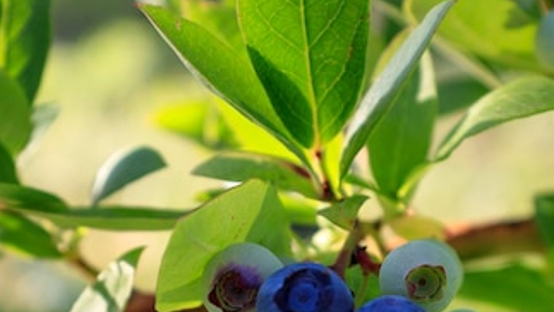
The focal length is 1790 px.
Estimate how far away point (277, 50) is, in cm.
28.3
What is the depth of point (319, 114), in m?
0.29
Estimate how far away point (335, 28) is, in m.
0.28
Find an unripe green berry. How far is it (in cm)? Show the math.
Pixel: (422, 273)
Endpoints: (381, 266), (462, 280)
Apparent size = √((462 - 381)² + (280 - 266)²) = 82 px
True size ≈ 1.3 cm
Distance = focal length · true size / apparent size = 1790 · 1.3 / 82 = 28.4 cm
